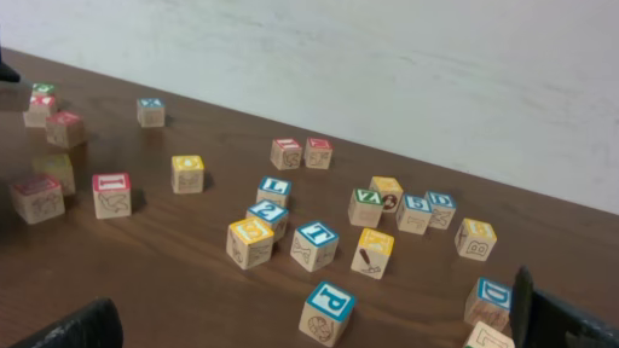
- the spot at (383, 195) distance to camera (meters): 0.447
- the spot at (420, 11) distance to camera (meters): 0.530
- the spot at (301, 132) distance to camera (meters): 0.623
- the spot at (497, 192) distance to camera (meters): 0.573
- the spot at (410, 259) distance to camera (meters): 0.400
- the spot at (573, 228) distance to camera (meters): 0.522
